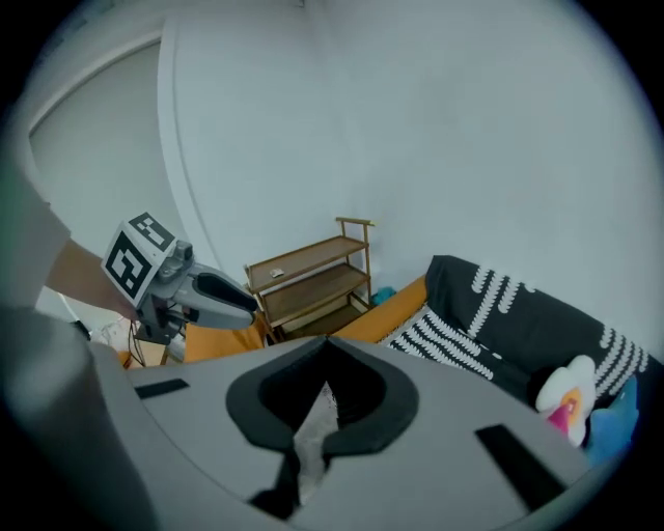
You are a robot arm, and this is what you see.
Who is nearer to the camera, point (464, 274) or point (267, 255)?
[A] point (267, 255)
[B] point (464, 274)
B

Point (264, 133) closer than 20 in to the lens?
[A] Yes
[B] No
B

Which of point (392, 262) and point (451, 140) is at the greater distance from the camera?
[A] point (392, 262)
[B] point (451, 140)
A

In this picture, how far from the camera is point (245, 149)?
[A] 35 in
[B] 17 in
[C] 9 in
A

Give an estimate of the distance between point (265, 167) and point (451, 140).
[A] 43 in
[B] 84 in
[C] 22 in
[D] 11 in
A

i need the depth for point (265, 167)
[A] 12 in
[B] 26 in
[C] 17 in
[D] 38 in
D

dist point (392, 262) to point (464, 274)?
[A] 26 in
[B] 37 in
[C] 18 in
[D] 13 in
C

